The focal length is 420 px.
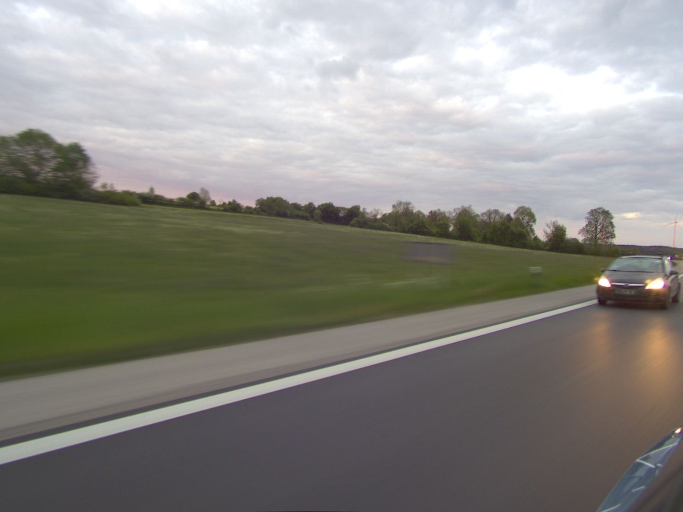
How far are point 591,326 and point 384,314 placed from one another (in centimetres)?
421

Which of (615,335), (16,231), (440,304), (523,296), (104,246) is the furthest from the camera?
(16,231)

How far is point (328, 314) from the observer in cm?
989

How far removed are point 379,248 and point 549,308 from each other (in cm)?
3302

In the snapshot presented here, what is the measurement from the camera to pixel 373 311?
10.0 m

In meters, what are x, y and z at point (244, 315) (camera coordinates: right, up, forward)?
(-2.12, -1.24, 9.08)

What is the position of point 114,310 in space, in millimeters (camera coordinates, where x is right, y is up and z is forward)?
(-4348, -1010, 7806)

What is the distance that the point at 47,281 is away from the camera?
13721mm

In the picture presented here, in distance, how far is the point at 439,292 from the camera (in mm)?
13641

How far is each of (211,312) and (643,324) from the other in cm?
899

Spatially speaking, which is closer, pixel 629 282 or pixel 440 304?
pixel 440 304

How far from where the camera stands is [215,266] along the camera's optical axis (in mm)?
21532

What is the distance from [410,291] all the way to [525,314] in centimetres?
320

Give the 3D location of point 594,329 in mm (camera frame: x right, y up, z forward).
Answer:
(5006, -1397, 8857)

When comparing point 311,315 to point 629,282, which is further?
point 629,282

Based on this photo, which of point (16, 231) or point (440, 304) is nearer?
point (440, 304)

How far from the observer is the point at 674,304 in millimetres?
13208

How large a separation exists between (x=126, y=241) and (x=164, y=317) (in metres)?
23.6

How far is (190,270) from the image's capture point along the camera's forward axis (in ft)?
60.3

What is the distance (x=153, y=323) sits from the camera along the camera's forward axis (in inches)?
293

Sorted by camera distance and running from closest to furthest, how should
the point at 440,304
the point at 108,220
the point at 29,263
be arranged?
the point at 440,304 < the point at 29,263 < the point at 108,220

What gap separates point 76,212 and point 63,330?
5668cm

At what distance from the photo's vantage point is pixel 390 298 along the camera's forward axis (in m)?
11.2
